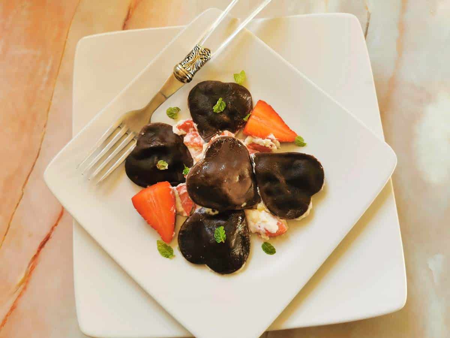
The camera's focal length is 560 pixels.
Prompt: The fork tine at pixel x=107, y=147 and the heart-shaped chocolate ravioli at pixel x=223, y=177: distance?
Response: 87 mm

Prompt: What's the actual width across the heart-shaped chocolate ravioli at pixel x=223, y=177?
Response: 48 mm

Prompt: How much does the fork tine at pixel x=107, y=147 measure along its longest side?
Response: 43 mm

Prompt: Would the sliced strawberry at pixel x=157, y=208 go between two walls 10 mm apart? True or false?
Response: false

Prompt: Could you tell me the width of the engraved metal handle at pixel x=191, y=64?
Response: 13 mm

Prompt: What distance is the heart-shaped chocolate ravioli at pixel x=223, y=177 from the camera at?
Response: 359 mm

